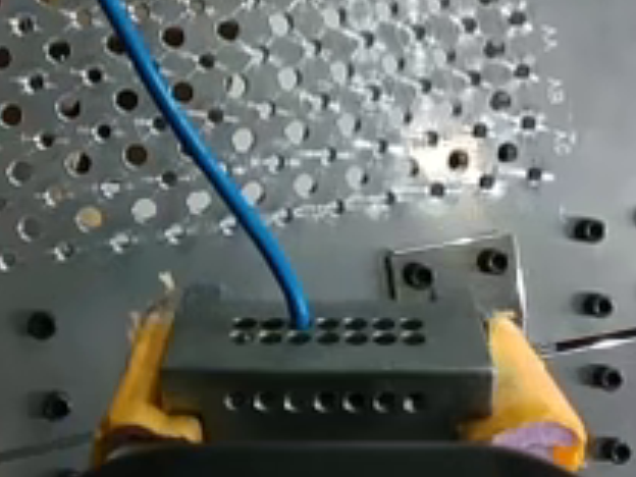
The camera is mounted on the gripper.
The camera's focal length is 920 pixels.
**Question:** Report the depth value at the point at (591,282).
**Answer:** That's 36.9 centimeters.

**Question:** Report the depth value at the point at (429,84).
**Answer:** I'd say 34.8 centimeters.

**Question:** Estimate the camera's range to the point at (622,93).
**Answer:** I'd say 36.2 centimeters.

